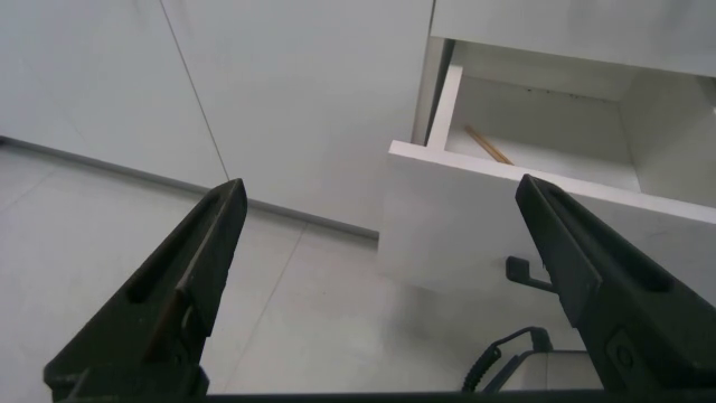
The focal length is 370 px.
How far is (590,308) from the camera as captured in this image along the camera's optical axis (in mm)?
90

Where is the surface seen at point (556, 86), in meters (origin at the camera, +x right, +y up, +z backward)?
(0.372, 0.215, -0.673)

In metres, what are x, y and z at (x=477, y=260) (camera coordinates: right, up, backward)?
(0.132, -0.061, -0.397)

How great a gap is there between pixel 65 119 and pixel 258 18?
61.7cm

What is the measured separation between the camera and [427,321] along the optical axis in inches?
30.97

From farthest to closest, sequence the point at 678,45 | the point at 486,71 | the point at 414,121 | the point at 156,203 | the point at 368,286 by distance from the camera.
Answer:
the point at 156,203, the point at 368,286, the point at 486,71, the point at 414,121, the point at 678,45

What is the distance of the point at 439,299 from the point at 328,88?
1.688 ft

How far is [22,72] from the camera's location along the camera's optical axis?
0.756m

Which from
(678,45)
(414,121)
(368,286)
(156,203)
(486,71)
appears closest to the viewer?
(678,45)

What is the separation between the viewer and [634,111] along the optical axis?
59.1 centimetres

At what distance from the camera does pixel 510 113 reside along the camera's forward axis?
64.1 centimetres

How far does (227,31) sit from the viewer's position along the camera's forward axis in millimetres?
543

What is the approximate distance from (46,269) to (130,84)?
0.516m

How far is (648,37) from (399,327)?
24.63 inches

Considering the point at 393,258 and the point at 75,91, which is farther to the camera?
the point at 75,91

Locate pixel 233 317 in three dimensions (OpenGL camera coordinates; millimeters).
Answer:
(-260, -244, -795)

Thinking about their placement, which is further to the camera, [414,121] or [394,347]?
[394,347]

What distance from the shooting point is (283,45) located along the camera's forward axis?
0.531m

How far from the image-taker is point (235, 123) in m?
0.681

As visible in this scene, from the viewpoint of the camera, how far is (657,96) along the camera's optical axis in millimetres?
533

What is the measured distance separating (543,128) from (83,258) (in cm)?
103.4

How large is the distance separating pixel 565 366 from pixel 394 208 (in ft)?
1.172

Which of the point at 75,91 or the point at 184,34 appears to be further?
the point at 75,91
